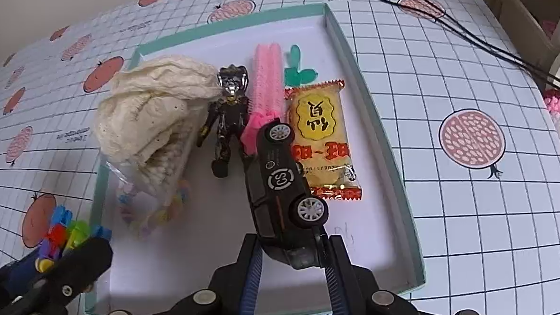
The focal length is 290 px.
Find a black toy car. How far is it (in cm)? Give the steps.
Position in the image: (282, 192)
Endpoints: (250, 204), (310, 190)
Apparent size = √((310 − 250)² + (204 − 190)²) = 62 px
True size ≈ 2.6 cm
Depth = focal length × true size ÷ apparent size = 290 × 2.6 ÷ 62 = 12.2 cm
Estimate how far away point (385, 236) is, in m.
0.189
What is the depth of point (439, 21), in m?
0.297
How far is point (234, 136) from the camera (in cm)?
23.4
